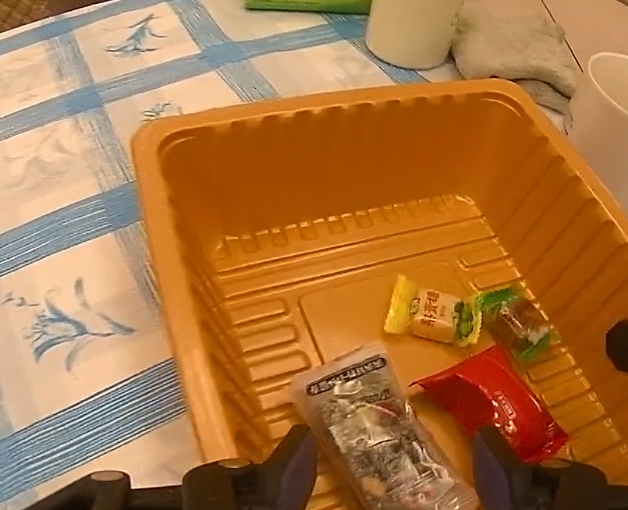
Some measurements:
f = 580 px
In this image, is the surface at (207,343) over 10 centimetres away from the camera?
yep

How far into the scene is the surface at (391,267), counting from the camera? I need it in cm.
30.4 centimetres

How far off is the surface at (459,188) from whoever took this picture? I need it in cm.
33.7 centimetres

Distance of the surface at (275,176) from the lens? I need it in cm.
29.3 centimetres

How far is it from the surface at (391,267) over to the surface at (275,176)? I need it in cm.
7.6 centimetres

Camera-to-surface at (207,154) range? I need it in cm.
27.2 centimetres

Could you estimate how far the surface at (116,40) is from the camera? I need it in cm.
42.7 centimetres

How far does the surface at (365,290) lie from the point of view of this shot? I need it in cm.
29.2 centimetres

